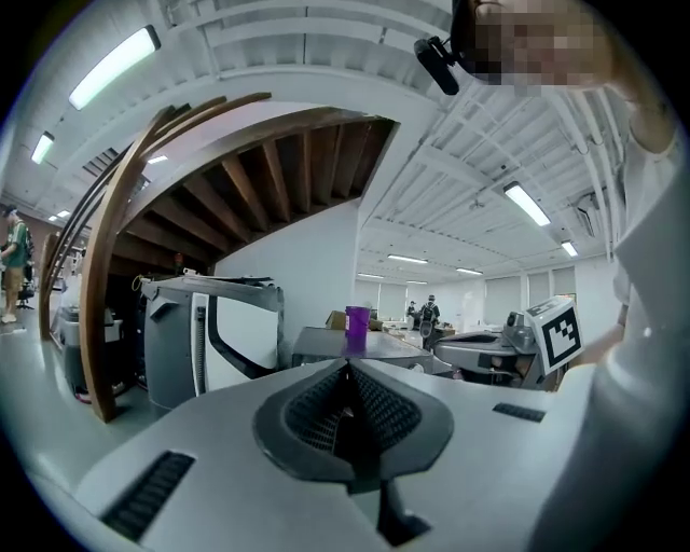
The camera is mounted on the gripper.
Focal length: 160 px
Q1. Which of these two is further from the camera: the wooden staircase at (217, 163), the surface at (473, 215)?
A1. The surface at (473, 215)

Q2. How far is the wooden staircase at (217, 163) to the purple cup at (357, 327)?
A2. Roughly 1303 mm

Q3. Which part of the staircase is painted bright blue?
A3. None; the staircase is brown.

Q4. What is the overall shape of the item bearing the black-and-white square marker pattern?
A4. The item bearing the marker pattern is shaped like a box with flat faces.

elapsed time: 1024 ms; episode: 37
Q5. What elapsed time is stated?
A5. The stated elapsed time is 1024 ms.

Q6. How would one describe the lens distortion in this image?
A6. Strong fisheye distortion

Q7. Relative to the camera, is the surface at (372, 134) nearer than the purple cup at (357, 327)?
A7. No

